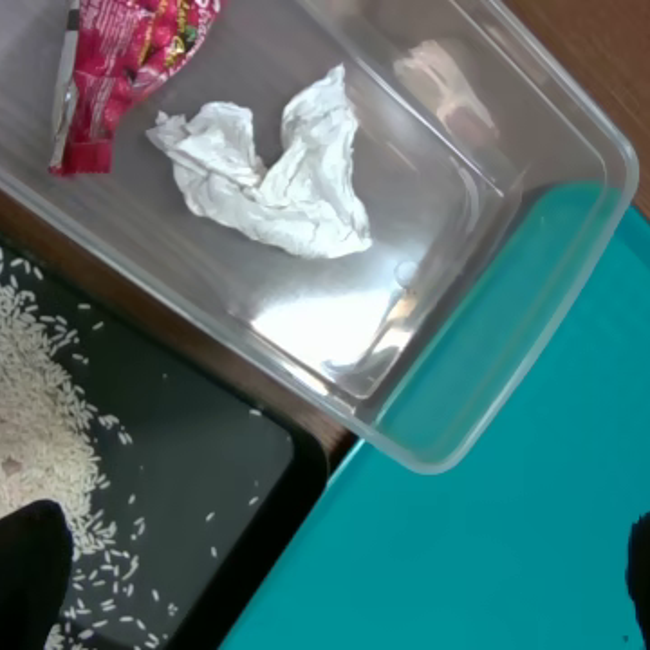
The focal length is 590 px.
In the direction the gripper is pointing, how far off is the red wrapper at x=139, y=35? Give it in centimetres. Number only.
23.9
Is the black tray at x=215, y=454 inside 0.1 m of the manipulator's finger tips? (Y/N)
N
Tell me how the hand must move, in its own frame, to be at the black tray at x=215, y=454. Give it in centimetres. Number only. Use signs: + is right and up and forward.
(-7.7, -13.6, 19.3)
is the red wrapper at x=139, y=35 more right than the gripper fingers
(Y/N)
N
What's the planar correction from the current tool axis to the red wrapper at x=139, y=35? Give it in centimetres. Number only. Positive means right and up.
(-10.1, 7.5)
